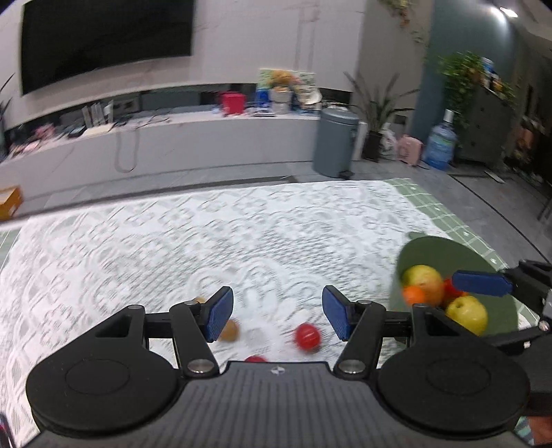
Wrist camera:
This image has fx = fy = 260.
Q: Say how much deeper the spot at pixel x=275, y=190 sits than the red tomato near x=307, y=337.
A: The gap is 28.1 cm.
Q: For the log: distance between the spot at pixel x=235, y=182 and the red tomato near x=307, y=337?
A: Best guess: 124.8 cm.
Q: Is the distance from the camera to the spot at pixel x=304, y=277 smaller than the distance from the camera to the spot at pixel x=177, y=121?
A: yes
